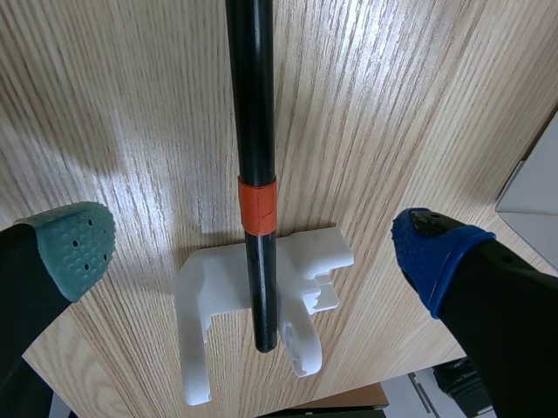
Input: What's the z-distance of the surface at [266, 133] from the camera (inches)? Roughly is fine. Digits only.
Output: 4
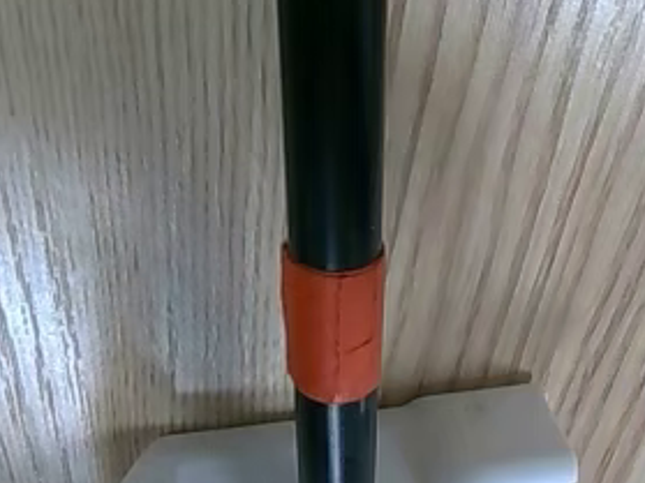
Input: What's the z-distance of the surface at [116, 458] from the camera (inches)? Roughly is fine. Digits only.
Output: 6
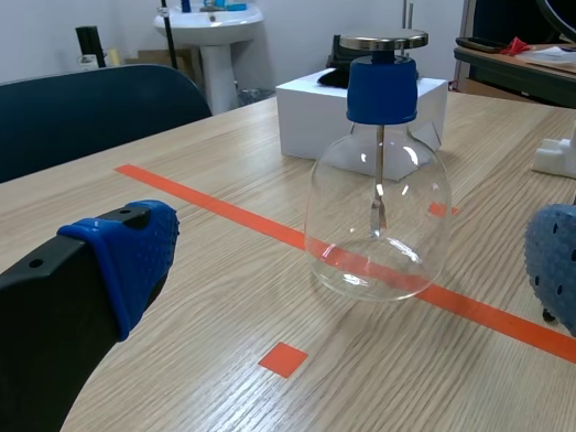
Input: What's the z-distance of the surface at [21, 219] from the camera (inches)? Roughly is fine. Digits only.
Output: 15
